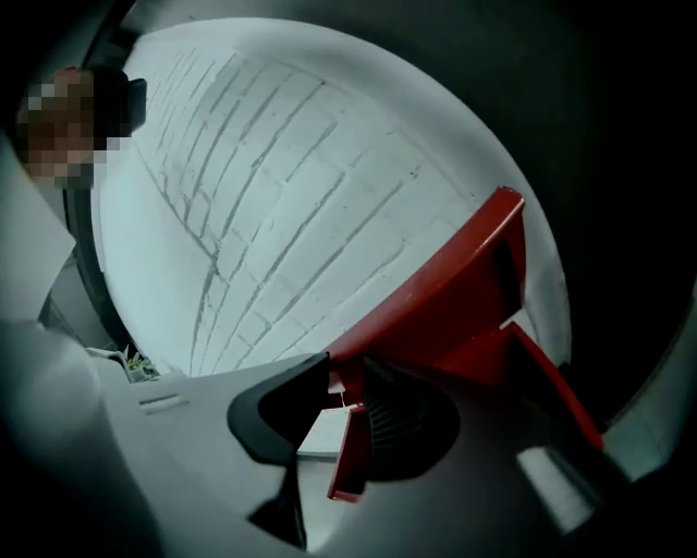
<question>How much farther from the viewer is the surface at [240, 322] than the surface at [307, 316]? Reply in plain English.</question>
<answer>My estimate is 4.7 centimetres.</answer>
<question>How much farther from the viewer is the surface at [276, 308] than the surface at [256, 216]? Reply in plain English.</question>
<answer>My estimate is 6.4 centimetres.</answer>
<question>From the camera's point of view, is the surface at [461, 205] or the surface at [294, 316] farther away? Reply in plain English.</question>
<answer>The surface at [294, 316] is more distant.</answer>
